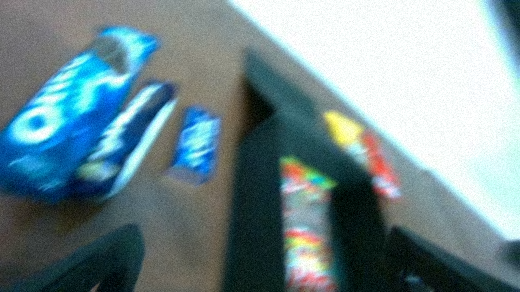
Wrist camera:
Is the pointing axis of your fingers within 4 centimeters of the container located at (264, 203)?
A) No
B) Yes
A
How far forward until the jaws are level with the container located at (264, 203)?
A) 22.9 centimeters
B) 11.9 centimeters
B
